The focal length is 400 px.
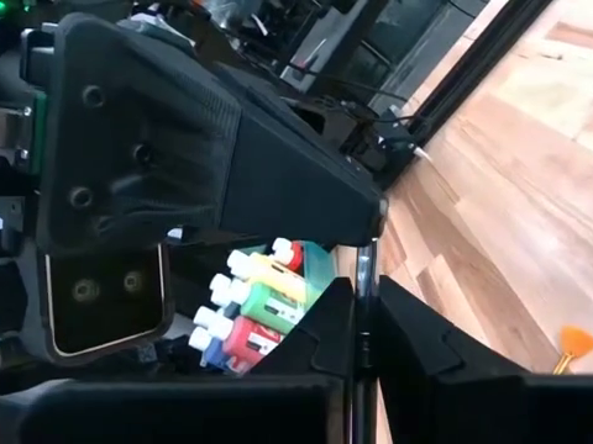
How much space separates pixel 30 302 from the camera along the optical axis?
0.134m

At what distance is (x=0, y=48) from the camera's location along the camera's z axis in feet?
0.484

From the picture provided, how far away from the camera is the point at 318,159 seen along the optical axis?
0.090m

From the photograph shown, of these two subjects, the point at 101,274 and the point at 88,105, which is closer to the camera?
the point at 88,105

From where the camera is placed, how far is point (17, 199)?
123 millimetres

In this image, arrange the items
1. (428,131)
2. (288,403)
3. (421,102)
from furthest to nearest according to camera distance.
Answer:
1. (421,102)
2. (428,131)
3. (288,403)

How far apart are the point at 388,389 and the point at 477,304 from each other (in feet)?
1.095

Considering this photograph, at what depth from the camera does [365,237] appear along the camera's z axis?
0.088 m

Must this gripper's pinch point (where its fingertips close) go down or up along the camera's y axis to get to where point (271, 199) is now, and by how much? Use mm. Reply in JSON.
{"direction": "up", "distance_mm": 24}

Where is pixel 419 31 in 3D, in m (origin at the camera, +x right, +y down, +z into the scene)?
(1.065, -1.652, 3.365)

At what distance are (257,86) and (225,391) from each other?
110 mm

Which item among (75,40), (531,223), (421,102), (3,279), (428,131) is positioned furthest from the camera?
(421,102)

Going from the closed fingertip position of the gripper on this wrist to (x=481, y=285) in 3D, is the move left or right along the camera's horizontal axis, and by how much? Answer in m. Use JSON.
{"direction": "right", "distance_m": 0.163}

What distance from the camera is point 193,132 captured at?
101mm

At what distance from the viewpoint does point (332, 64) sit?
100.2 cm

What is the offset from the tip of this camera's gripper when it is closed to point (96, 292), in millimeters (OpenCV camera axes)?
(-89, 6, 37)

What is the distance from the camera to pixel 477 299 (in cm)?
37.6

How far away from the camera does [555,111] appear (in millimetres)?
409

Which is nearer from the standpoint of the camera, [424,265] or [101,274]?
[101,274]

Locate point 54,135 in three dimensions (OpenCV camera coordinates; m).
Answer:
(-0.055, -0.020, 0.095)

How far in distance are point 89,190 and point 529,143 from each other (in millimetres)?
449

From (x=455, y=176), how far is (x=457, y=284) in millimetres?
165

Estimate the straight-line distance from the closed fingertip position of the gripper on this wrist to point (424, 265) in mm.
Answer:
391

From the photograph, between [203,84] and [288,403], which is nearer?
[288,403]

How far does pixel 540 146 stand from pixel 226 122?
0.417 metres

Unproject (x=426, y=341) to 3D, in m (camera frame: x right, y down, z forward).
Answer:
(0.022, 0.020, 0.067)
